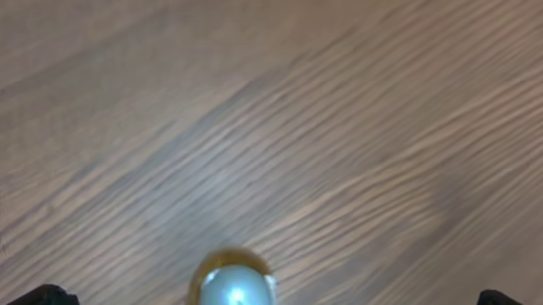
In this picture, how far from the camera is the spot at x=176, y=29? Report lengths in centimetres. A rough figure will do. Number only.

40

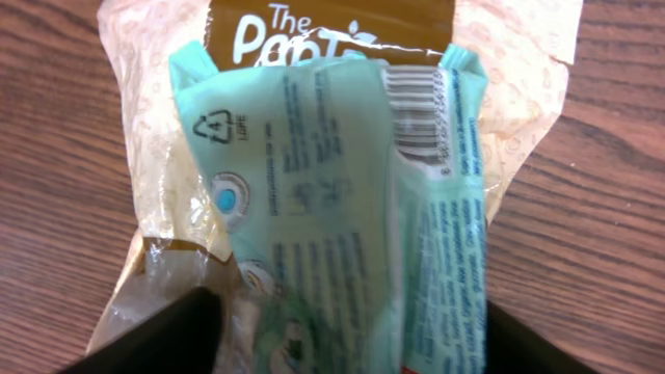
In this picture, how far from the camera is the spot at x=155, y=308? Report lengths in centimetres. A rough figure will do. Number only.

9

